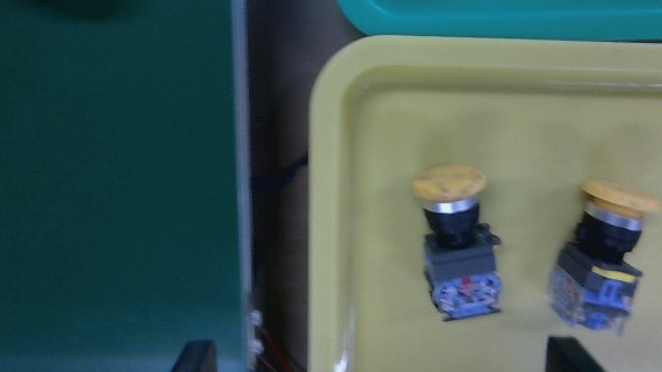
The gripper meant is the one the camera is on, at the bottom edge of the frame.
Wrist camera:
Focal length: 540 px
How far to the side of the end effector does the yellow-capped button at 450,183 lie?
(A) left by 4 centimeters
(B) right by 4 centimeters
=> (B) right by 4 centimeters
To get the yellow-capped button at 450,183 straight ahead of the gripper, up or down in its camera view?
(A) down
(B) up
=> (B) up
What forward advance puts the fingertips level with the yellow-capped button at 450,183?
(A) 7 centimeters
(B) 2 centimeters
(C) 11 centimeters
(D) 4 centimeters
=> (C) 11 centimeters
